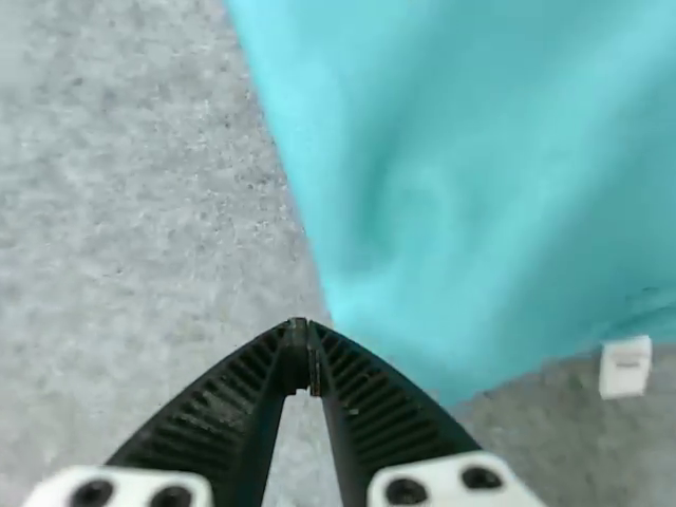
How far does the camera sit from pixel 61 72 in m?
0.151

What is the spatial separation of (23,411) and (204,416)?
0.404 feet

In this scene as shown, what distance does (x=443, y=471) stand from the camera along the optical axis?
0.076 m

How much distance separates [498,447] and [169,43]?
6.96 inches

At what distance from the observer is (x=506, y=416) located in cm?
17.3

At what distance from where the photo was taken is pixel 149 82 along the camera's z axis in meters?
0.152

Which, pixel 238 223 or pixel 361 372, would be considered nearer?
pixel 361 372

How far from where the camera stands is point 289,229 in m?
0.160

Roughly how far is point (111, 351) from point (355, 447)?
0.380ft

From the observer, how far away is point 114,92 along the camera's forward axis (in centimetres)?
15.2

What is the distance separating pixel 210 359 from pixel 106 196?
0.065 m

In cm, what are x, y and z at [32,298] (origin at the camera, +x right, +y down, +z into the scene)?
(-10.1, 1.7, 16.6)

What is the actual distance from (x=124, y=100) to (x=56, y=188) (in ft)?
0.121

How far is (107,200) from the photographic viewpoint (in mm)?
159

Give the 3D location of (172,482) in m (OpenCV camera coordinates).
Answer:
(-0.023, 0.035, 0.073)

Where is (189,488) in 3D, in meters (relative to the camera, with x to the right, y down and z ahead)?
(-0.020, 0.036, 0.072)

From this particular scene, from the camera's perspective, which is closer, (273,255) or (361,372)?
(361,372)

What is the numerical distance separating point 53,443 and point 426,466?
0.516 ft

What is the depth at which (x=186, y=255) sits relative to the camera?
0.162 metres

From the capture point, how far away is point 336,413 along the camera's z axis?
3.77 inches

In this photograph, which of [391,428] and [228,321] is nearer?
[391,428]
